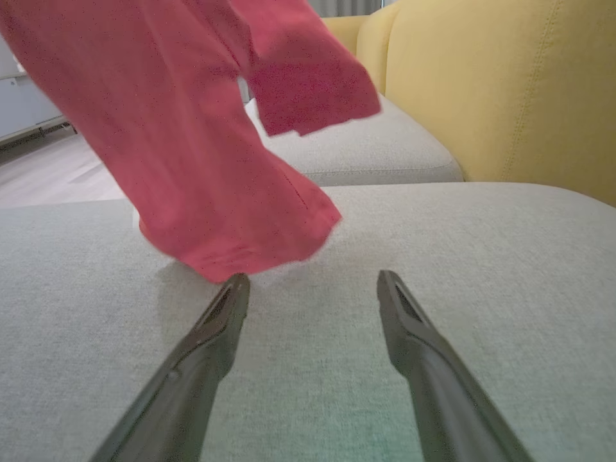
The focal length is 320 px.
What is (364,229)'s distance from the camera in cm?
29.8

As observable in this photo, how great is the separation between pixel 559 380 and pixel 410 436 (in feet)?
0.298

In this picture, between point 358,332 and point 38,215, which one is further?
point 38,215

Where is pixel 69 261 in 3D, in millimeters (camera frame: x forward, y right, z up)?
(271, -208, -26)

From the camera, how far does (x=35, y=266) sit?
0.267 meters

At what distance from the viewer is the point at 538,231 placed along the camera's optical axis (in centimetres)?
28.9

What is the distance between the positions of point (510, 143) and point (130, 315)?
0.584 meters

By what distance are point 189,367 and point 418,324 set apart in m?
0.056

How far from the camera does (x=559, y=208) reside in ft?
1.118

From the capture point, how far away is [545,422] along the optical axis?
143 millimetres

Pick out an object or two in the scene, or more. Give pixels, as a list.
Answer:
- garment (198, 147)

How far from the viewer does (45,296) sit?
0.756 feet

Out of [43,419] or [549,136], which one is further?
[549,136]

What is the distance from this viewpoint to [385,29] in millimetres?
1452

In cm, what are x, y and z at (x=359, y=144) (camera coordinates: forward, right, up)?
(63.3, 9.9, 16.7)

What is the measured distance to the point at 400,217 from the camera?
317 millimetres

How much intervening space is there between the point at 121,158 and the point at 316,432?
0.183 metres

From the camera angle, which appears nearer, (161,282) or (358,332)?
(358,332)
